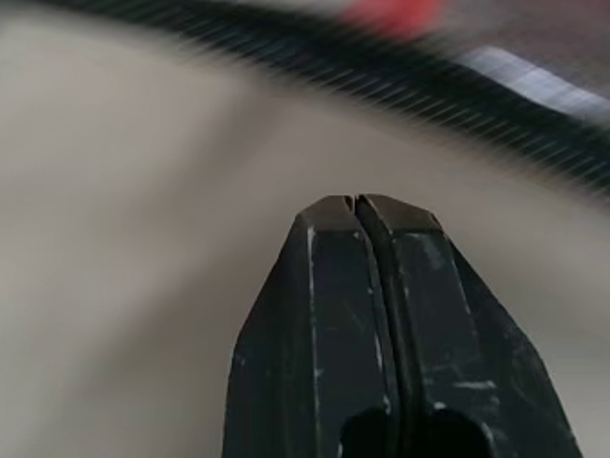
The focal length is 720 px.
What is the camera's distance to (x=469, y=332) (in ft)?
0.221

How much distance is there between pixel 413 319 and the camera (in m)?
0.067

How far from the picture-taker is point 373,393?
62mm

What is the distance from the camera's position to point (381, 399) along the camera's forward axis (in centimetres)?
6.2

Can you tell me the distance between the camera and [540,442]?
0.060 metres

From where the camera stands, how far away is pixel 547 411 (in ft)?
0.205

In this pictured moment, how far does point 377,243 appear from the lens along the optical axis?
0.077m

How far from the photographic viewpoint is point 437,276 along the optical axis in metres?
0.072

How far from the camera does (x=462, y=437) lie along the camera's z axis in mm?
61
